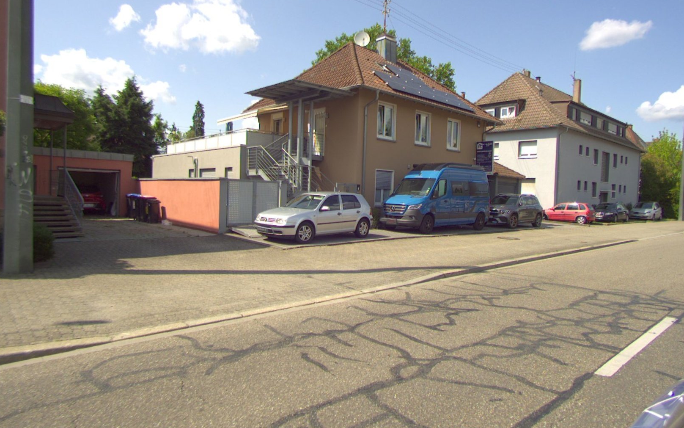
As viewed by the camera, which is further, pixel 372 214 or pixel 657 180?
pixel 657 180

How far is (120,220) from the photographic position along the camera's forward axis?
17.1 meters

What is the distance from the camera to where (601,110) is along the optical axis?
37.8m

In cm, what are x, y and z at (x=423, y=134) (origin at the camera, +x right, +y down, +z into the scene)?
(400, -377, 2084)

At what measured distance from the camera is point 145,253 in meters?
9.40

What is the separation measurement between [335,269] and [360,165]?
9517mm

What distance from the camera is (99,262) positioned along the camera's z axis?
803 cm

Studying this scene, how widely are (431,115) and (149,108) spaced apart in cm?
4170

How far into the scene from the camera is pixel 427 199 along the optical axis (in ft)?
52.5

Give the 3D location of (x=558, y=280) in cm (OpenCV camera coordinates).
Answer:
(424, 124, 851)

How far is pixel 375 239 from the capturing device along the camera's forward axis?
13451mm

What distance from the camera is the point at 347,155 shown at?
17.9 meters

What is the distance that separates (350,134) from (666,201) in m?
44.9

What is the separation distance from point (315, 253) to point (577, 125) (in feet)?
95.7

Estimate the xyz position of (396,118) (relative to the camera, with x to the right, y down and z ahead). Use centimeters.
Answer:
(246, -414, 1905)

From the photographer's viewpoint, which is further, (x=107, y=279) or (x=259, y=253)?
(x=259, y=253)

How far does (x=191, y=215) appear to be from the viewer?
1491cm

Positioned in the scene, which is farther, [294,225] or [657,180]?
[657,180]

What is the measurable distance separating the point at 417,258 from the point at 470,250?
248 cm

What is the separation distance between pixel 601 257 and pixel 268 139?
44.4 ft

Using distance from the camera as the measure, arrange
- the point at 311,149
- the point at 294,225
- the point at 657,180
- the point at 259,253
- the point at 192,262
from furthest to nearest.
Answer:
the point at 657,180
the point at 311,149
the point at 294,225
the point at 259,253
the point at 192,262

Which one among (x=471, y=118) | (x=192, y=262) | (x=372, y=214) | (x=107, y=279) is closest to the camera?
(x=107, y=279)

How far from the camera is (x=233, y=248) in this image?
10.6m
